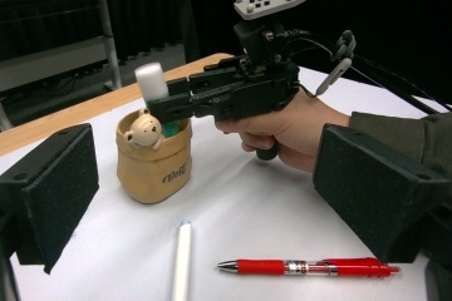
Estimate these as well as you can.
Planning a pinch grasp on the bear-faced pen pot: how wide is it (m)? A rough figure will do. Just the number. It may not be in the frame, in which case answer not visible. 0.07
